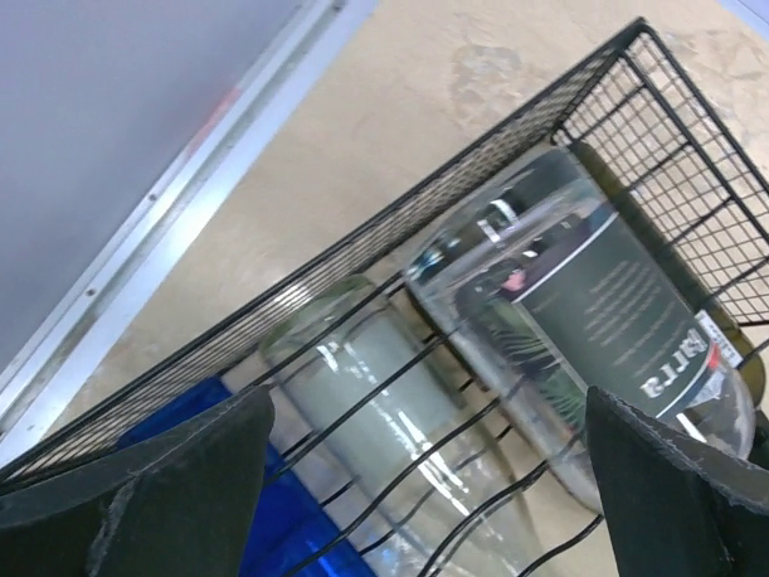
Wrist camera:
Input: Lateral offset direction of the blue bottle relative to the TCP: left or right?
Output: left
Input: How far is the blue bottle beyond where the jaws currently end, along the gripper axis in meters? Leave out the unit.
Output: 0.024
